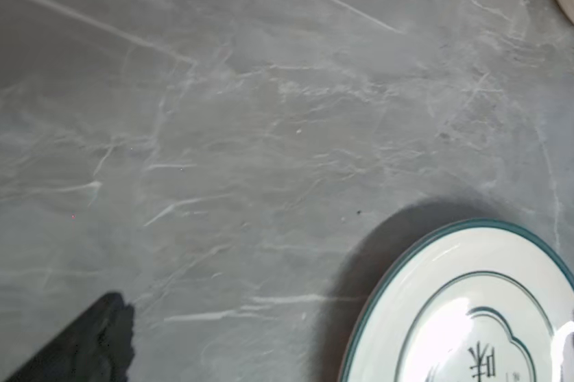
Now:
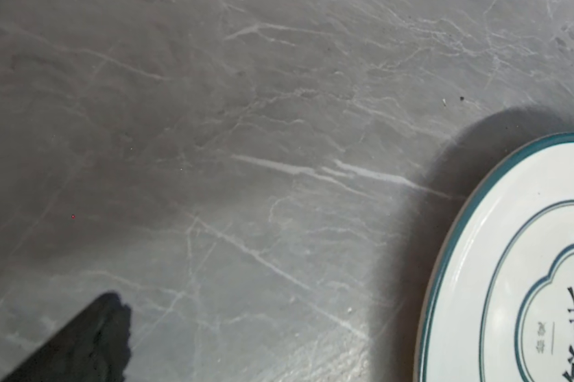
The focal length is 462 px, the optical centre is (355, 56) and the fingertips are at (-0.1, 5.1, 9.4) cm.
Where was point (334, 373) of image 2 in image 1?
out of view
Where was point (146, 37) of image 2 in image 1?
[80, 243]
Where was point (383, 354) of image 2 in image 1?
out of view
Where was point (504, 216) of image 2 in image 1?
[403, 306]
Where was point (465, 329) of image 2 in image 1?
out of view
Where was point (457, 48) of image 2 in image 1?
[350, 170]
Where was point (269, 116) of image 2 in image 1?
[191, 278]
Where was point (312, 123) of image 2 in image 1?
[229, 272]
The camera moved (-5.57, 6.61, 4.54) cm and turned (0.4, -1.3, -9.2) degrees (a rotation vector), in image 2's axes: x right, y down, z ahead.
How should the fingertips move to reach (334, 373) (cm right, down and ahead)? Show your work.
Match in image 1: out of view, so can't triangulate
Depth ≈ 17.3 cm
Right of the camera ≈ -0.8 cm
Down from the camera ≈ 11.1 cm
From the fingertips = (right, down, depth) − fingertips = (-0.8, 11.1, 17.3) − (-0.1, 5.1, 9.4) = (-0.7, 6.0, 7.9) cm
Would closing now pinch that exact spot? no
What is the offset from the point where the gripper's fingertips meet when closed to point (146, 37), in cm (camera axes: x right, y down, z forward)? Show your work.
Match in image 1: (80, 243)
Lens distortion: small, but non-square pixels can throw off triangulation
Depth ≈ 16.3 cm
Right of the camera = (x − centre x) × depth / focal length = (146 − 355) × 16.3 / 462 = -7.4 cm
Down from the camera = (y − centre y) × depth / focal length = (37 − 56) × 16.3 / 462 = -0.7 cm
From the fingertips = (right, down, depth) − fingertips = (-7.4, -0.7, 16.3) − (-0.1, 5.1, 9.4) = (-7.3, -5.8, 6.9) cm
Would closing now pinch that exact spot? no
